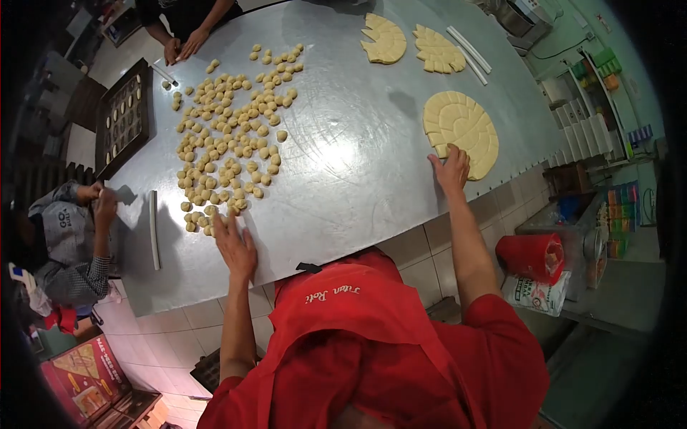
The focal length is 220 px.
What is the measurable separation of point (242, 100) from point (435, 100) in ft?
2.104

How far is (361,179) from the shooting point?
23.99 inches

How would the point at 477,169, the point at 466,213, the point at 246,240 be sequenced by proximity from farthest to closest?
the point at 477,169, the point at 246,240, the point at 466,213

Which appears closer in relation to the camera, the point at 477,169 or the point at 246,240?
the point at 246,240

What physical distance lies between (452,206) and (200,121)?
2.674 ft

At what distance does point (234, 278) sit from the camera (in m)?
0.491

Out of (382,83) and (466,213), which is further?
(382,83)

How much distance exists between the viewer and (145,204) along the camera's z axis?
555 mm

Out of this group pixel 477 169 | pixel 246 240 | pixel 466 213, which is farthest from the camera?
pixel 477 169

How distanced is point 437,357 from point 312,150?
1.859 feet

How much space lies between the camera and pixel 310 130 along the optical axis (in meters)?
0.611

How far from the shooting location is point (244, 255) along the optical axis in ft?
1.719

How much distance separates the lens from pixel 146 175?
1.860 feet

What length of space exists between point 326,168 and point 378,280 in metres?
0.353

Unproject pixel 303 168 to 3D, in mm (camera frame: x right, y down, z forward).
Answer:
(-94, -112, 599)

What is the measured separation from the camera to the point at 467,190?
62.1cm

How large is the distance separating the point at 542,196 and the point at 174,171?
263.3 cm

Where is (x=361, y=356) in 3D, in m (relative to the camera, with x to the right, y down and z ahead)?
(0.027, 0.162, 0.203)

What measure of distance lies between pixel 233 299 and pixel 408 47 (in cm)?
100.2

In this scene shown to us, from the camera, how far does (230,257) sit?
513 millimetres

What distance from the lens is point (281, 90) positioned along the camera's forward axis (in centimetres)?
61.7

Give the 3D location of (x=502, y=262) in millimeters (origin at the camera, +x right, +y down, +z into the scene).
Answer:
(1397, 448, 1442)
